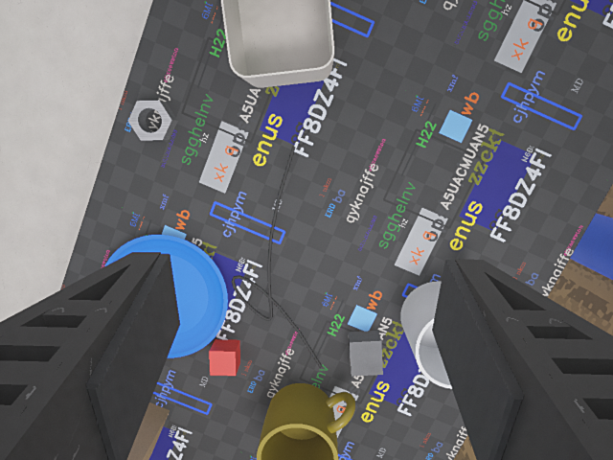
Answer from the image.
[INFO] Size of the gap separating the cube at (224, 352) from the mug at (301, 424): 5.4 cm
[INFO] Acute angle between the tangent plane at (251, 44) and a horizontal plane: 0 deg
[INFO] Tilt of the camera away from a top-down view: 12 deg
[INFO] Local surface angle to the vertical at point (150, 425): 0 deg
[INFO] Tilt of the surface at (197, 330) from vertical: 70 deg
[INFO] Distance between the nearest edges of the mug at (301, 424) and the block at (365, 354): 1.9 cm
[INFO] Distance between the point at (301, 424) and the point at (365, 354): 9.9 cm
